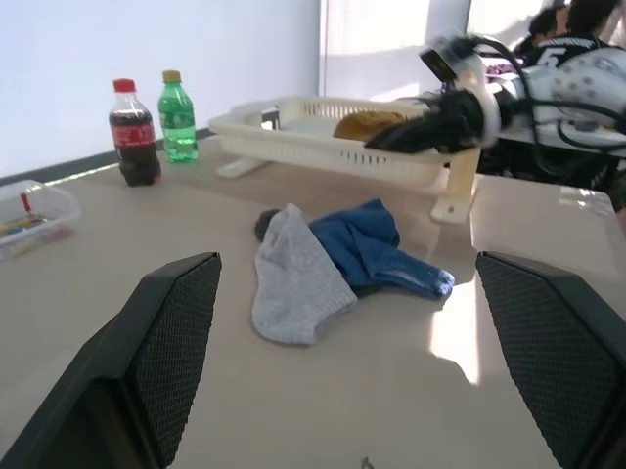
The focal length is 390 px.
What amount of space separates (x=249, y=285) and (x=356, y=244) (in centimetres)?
11.2

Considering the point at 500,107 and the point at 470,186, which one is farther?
the point at 470,186

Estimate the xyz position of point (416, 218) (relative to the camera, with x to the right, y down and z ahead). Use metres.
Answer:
(0.139, -0.026, 0.526)

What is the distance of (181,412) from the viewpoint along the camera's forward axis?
0.074 meters

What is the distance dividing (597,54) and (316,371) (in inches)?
15.60

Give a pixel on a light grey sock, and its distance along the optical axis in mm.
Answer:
[292,279], 366 mm

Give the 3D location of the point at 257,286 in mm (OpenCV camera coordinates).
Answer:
(-55, 49, 379)

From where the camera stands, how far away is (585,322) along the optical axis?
0.064 meters

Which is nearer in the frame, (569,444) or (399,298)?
(569,444)

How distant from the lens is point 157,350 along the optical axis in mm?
66

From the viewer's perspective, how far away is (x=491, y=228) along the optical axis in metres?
0.502

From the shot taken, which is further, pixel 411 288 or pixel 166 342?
pixel 411 288

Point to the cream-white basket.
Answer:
[292, 132]

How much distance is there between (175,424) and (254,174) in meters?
0.633

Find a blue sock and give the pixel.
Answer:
[378,244]

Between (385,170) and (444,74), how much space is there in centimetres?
12.4

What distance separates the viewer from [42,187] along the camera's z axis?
0.509 m

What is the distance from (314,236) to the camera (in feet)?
1.258

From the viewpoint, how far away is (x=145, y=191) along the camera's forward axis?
0.609 meters

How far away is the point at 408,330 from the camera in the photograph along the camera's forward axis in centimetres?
32.4
